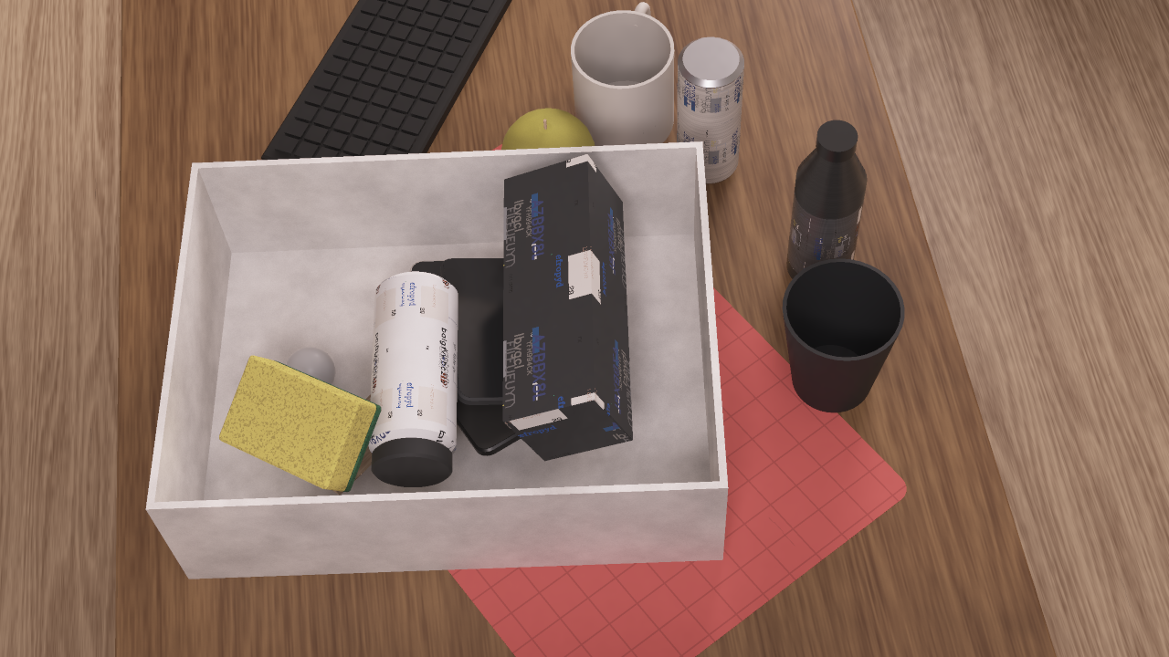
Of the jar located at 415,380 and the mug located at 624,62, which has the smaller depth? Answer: The jar.
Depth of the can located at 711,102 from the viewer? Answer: 1.31 m.
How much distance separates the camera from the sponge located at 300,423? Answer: 1.17 m.
